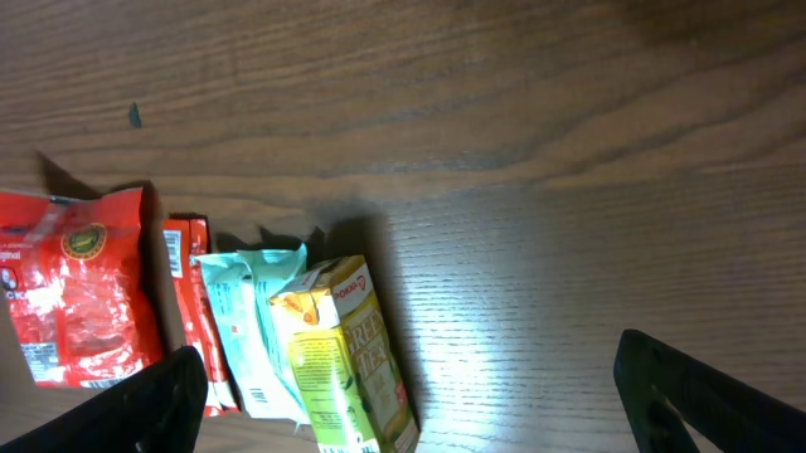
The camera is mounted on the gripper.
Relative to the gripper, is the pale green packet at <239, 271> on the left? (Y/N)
Y
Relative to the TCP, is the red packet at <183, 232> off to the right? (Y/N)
N
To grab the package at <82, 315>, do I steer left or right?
It's left for the package at <82, 315>.
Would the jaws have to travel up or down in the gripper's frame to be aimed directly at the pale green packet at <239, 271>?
Move the gripper down.
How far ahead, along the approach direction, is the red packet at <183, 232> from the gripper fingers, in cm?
Roughly 18.0 cm.
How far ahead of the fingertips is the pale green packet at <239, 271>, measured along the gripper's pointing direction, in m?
About 0.149 m along the axis.
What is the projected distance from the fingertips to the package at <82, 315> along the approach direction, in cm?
Looks like 15.6 cm.
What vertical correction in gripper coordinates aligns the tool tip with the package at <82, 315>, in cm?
You'd move 10.3 cm down.
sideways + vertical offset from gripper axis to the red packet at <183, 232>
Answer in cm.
You'd move 15.0 cm left and 5.0 cm down.
